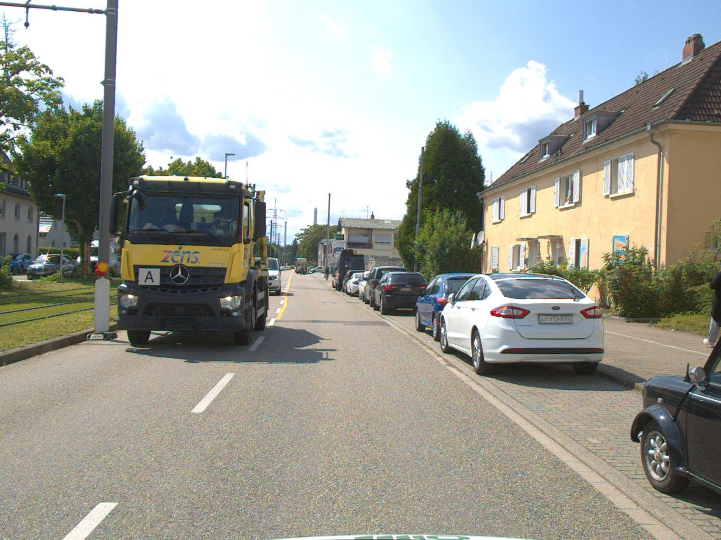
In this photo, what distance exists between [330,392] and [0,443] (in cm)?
388

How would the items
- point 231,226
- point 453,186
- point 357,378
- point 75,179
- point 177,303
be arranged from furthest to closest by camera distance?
1. point 453,186
2. point 75,179
3. point 231,226
4. point 177,303
5. point 357,378

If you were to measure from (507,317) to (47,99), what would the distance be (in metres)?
31.1

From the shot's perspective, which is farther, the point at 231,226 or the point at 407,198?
the point at 407,198

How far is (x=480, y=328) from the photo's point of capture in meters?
11.3

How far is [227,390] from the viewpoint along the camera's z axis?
361 inches

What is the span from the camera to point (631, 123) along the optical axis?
28072mm

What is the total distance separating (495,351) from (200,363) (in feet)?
15.5

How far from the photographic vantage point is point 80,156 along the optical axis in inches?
1823

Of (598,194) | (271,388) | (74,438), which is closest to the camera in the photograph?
(74,438)

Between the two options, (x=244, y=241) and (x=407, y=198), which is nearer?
(x=244, y=241)

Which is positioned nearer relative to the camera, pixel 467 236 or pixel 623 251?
pixel 623 251

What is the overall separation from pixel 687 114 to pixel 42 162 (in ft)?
124

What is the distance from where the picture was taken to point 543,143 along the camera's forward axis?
3973 cm

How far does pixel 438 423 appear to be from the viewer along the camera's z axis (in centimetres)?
740

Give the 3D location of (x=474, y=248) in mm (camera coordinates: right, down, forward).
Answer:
(7487, -1357, 47781)

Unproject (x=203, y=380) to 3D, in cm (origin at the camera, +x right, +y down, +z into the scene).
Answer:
(-212, 143, 992)

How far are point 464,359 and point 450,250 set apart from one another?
3777 cm

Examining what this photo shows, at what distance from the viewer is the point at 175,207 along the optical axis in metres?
15.7

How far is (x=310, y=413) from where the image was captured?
7.75 metres

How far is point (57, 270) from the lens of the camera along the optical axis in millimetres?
43539

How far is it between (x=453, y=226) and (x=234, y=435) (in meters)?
45.0

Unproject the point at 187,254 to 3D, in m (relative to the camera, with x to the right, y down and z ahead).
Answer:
(-3.27, -0.29, 13.81)
